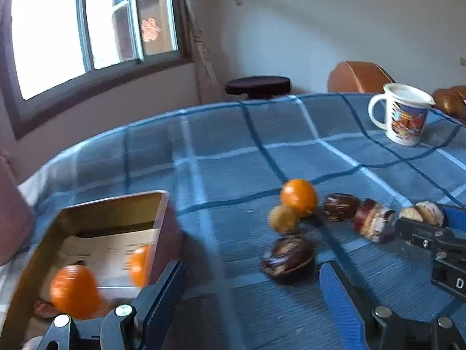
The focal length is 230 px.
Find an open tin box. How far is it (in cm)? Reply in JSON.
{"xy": [113, 206], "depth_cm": 21.0}
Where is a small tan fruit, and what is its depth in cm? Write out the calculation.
Location: (283, 219)
Edges: (272, 229), (294, 210)
Span in pixels = sqrt((294 - 272)^2 + (229 - 210)^2) = 29 px
Real span ≈ 2.5 cm
Distance from the camera = focal length * real span / span in pixels = 230 * 2.5 / 29 = 19.8 cm
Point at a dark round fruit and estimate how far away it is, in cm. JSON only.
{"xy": [288, 257], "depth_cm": 16.1}
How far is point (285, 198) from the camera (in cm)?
22.4
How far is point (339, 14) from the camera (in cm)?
164.0
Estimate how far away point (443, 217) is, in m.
0.141
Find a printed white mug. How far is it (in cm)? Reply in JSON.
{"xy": [402, 116], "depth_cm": 32.4}
